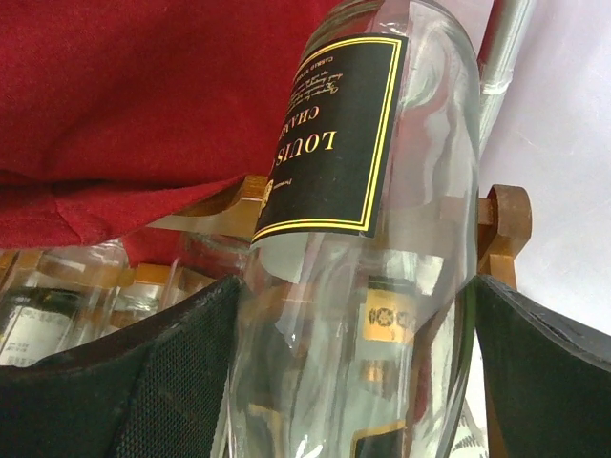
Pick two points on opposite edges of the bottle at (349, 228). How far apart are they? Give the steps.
Real size ≈ 7.5 cm
Edges: (257, 226), (475, 233)
Apparent size = √((475 - 257)² + (233 - 226)²) = 218 px
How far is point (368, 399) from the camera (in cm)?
11.3
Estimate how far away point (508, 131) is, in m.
0.364
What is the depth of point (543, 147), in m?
0.342
